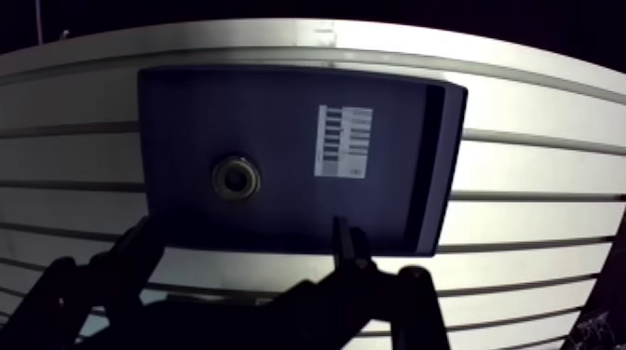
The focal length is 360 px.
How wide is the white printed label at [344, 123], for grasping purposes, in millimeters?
about 36 mm
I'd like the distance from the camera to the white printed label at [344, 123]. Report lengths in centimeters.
about 23.7 cm
